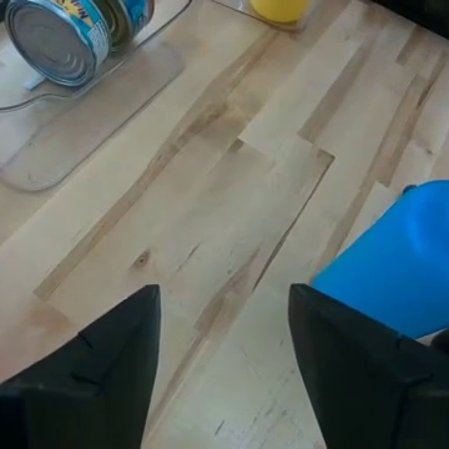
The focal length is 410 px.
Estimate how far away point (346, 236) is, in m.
0.349
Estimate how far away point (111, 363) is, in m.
0.064
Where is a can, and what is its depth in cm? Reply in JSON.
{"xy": [57, 30], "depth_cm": 32.3}
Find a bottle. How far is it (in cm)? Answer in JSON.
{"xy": [438, 267], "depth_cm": 18.6}
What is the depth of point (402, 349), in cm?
6.9
